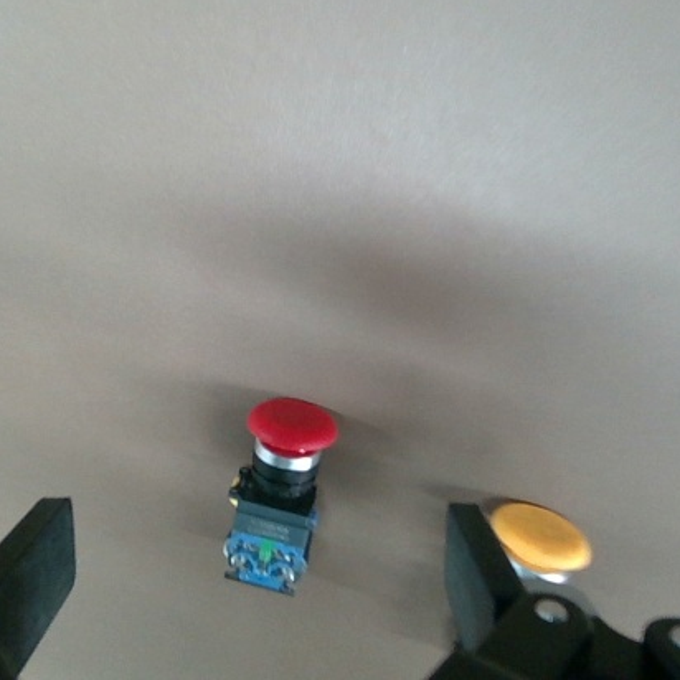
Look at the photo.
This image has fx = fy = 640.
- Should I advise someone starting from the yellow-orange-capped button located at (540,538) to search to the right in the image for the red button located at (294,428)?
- no
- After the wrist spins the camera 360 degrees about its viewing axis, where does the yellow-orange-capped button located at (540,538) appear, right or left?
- right
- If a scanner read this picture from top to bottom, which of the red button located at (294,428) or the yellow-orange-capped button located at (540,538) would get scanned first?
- the red button
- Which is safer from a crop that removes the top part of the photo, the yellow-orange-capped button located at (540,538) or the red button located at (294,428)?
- the yellow-orange-capped button
